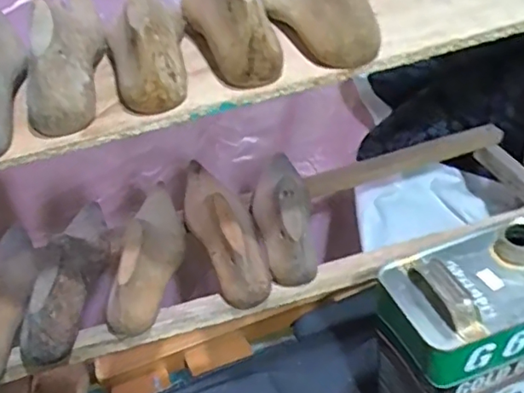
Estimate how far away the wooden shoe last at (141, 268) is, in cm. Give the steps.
Endpoints: (162, 181), (124, 336)
Real span: about 18.5 cm
Apparent span = sqrt((162 - 124)^2 + (336 - 181)^2) = 160 px
Focal length: about 560 px
Distance from the camera = focal length * real span / apparent span = 560 * 18.5 / 160 = 64.8 cm
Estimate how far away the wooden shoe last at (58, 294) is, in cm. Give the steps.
Endpoints: (97, 202), (28, 366)
Real span: about 20.0 cm
Apparent span = sqrt((97 - 28)^2 + (366 - 202)^2) = 178 px
Distance from the camera = focal length * real span / apparent span = 560 * 20.0 / 178 = 62.9 cm
